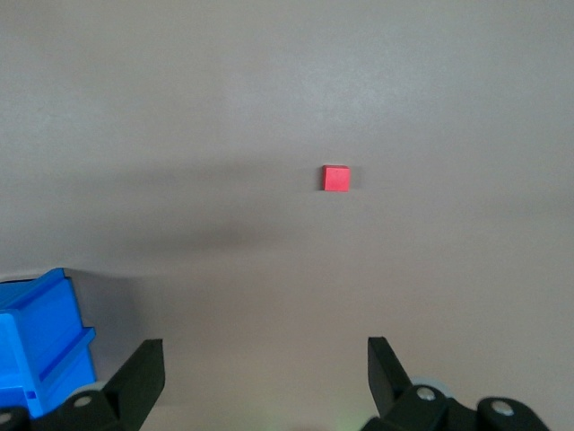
Question: In terms of distance to the camera, which is greater: the spot at (x=50, y=312) or the spot at (x=207, y=328)?
Answer: Seen from the camera, of the spot at (x=50, y=312) and the spot at (x=207, y=328) the further one is the spot at (x=207, y=328).

Question: Tell me how far into the scene the spot at (x=134, y=354) sits, measured from the camera.
Answer: The distance from the camera to the spot at (x=134, y=354) is 13.2 centimetres.

Question: Which object lies further away from the lens, the spot at (x=126, y=376) or the spot at (x=186, y=318)?
Answer: Ranking the spot at (x=126, y=376) and the spot at (x=186, y=318) by depth, the farther comes out as the spot at (x=186, y=318).

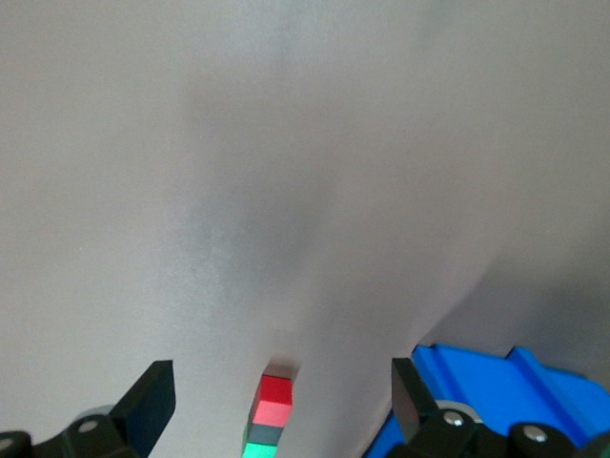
Question: Tell me how far into the scene the spot at (x=515, y=282) sits, measured from the camera.
Answer: The distance from the camera to the spot at (x=515, y=282) is 38.4 centimetres.

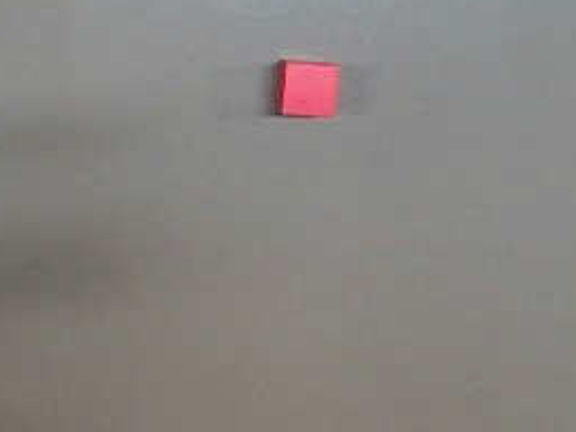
Question: Tell me how far into the scene the spot at (x=444, y=322) sits, measured from the camera.
Answer: The distance from the camera to the spot at (x=444, y=322) is 66.9 centimetres.

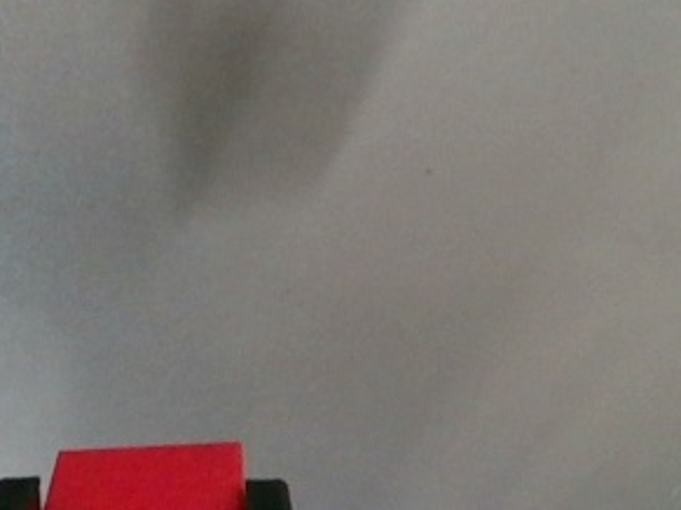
Question: Tell me how far into the scene the spot at (x=635, y=398) sits, measured from the camera.
Answer: The distance from the camera to the spot at (x=635, y=398) is 31.0 centimetres.

